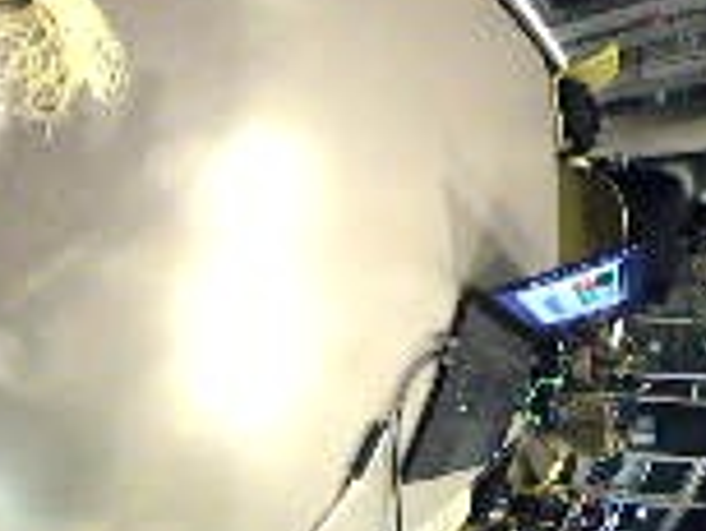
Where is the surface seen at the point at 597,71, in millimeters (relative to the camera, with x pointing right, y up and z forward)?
(1447, 975, 1550)

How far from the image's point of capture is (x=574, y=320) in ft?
1.868

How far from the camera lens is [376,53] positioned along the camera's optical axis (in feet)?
1.010

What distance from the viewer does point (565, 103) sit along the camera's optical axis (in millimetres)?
1574

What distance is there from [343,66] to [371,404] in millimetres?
333

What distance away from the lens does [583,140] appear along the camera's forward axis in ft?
5.346

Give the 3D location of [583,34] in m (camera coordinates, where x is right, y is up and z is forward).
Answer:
(2.164, 1.845, 2.329)

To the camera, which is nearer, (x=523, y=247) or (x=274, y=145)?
(x=274, y=145)

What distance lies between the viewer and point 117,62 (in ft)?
0.484

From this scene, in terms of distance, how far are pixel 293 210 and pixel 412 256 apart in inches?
6.61

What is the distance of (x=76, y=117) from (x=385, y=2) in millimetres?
335

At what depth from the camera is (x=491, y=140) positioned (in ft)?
1.670

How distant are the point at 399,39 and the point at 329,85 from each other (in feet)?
0.439

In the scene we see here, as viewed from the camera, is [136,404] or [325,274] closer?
[136,404]

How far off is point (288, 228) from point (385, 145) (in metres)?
0.141

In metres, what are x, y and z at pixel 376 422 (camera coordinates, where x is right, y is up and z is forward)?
(0.028, -0.169, 0.371)

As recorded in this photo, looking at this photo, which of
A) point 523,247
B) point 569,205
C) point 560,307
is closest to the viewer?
point 560,307

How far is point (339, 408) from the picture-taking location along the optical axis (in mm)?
327

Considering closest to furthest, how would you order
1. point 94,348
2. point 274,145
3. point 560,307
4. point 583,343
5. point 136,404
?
point 94,348 < point 136,404 < point 274,145 < point 560,307 < point 583,343

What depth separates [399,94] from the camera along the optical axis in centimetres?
34.0

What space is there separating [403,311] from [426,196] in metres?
0.131

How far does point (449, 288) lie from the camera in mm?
448

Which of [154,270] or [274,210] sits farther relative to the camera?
[274,210]
